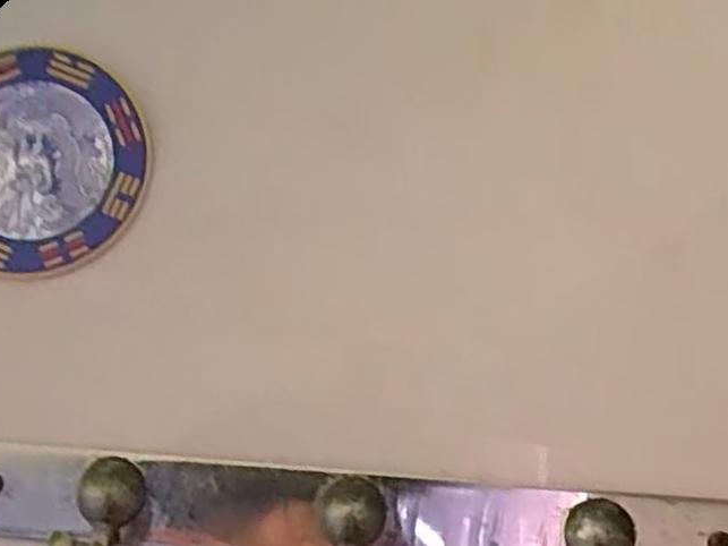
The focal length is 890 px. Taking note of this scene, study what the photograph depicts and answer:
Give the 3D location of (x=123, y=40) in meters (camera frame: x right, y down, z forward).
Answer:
(-0.082, -0.079, 0.301)

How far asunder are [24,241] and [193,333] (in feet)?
0.24

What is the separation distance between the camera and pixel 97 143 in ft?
0.96

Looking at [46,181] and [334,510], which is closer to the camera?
[334,510]

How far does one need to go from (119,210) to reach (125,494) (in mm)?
91

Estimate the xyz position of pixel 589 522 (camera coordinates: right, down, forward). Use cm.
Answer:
(6.6, 7.3, 25.8)

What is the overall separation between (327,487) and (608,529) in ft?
0.27

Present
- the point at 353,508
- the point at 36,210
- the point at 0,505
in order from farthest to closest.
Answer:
the point at 0,505
the point at 36,210
the point at 353,508

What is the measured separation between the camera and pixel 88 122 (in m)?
0.29

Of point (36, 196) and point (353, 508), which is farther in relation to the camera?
point (36, 196)

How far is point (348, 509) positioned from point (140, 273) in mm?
107

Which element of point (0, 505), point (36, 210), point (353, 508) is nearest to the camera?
point (353, 508)

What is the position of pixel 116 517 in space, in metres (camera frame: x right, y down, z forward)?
(-0.075, 0.074, 0.268)

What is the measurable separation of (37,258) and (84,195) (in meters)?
0.03

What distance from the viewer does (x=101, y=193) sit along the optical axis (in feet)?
0.96

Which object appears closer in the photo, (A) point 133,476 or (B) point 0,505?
(A) point 133,476

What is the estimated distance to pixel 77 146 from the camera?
0.960ft

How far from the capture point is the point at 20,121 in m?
0.30

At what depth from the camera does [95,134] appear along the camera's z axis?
29.4cm

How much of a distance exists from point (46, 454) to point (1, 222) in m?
0.12

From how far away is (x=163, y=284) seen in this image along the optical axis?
0.31 metres

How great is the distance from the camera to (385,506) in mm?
269

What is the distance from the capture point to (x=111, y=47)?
0.30 meters
